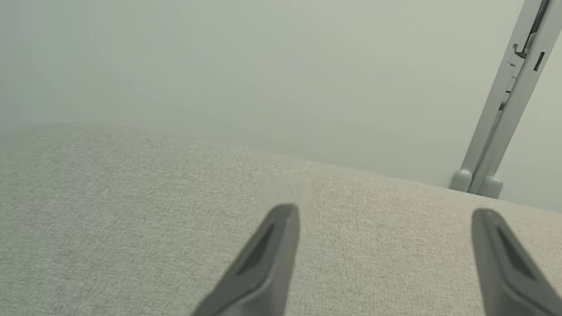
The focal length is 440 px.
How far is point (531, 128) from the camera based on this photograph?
0.783 m

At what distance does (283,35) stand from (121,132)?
38.3 cm

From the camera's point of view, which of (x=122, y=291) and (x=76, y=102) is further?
(x=76, y=102)

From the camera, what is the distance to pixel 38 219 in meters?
0.353

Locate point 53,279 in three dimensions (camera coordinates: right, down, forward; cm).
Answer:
(-14.2, 7.8, 30.0)

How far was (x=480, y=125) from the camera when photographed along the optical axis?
80.0 cm

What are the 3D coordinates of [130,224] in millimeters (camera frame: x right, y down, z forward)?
(-112, 51, 355)

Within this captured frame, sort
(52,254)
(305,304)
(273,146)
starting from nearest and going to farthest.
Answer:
1. (305,304)
2. (52,254)
3. (273,146)

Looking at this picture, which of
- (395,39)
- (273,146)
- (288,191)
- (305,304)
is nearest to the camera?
(305,304)

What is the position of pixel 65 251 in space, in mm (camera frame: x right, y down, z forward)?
(-145, 65, 324)

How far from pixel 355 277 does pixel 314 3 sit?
1.853 feet

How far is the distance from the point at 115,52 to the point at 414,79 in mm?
539

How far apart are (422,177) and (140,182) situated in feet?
2.004

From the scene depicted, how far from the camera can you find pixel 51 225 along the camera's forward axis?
34.8 cm

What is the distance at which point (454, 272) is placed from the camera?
334 mm

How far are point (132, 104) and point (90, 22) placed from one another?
15.2 centimetres

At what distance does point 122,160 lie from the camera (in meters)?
0.447

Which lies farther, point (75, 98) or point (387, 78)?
point (75, 98)

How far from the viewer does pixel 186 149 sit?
1.575 feet

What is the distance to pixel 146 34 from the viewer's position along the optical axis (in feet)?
2.745

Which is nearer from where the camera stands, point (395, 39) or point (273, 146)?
point (395, 39)

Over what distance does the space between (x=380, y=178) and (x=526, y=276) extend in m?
0.414

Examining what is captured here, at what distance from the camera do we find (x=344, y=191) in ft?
1.442
